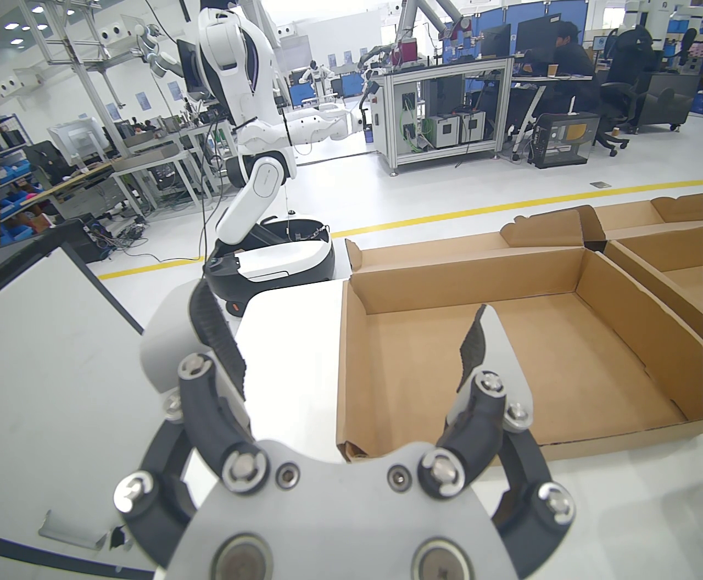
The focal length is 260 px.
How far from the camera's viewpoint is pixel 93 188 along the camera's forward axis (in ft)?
9.426

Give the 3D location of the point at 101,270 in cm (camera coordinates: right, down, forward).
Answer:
(-234.9, -22.0, 244.2)

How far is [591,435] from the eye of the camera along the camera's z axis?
0.215 m

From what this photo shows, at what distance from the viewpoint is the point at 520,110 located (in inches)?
100.48

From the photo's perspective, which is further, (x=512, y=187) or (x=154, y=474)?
(x=512, y=187)

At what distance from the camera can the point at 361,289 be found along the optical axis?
1.223 ft

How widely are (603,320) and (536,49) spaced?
11.005 feet

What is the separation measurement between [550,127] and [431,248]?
2.829 m

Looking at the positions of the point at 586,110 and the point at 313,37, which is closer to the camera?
the point at 586,110

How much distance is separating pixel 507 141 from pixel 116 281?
14.008ft

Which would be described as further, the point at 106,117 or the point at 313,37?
the point at 313,37

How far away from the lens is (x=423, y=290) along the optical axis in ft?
1.195

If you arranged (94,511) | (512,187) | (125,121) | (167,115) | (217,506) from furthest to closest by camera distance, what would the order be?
(167,115) > (125,121) > (512,187) > (94,511) > (217,506)

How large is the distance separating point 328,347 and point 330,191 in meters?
2.707

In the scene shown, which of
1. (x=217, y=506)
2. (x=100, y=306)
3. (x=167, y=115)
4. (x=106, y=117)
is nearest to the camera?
(x=217, y=506)

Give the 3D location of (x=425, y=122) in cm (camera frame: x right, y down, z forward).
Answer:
(90.5, -185.1, 277.4)

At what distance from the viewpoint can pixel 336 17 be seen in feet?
13.022

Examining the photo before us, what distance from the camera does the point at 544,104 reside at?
245.7 centimetres

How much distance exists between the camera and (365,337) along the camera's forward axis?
1.110 feet

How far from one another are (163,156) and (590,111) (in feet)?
14.847

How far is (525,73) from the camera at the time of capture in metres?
2.446

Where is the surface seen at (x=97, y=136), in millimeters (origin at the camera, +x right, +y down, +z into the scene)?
(-3064, -1957, 3023)

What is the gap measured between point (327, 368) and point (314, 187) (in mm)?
2926
